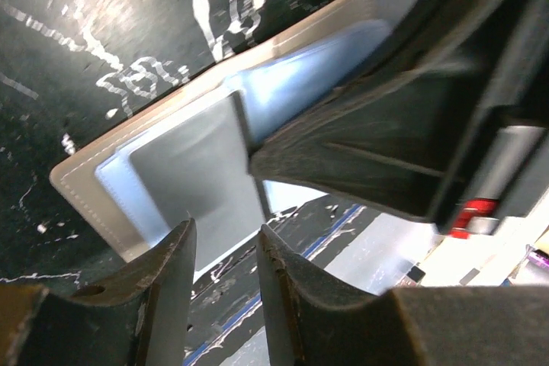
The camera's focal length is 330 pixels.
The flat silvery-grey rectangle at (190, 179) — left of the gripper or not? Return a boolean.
true

